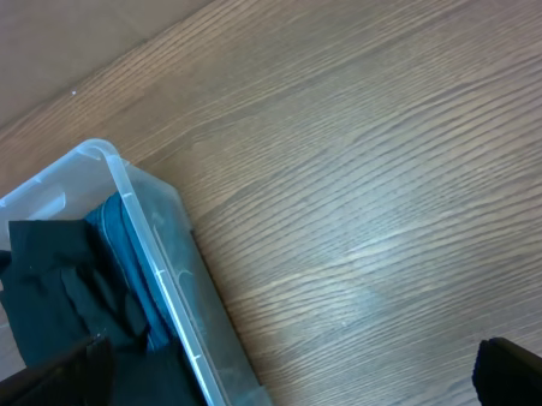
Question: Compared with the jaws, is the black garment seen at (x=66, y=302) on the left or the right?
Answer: It's left for the black garment seen at (x=66, y=302).

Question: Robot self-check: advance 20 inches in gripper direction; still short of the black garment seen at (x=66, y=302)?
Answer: no

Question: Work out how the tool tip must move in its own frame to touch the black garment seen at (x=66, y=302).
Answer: You'd move 9.2 inches left, 6.9 inches down and 9.8 inches forward.

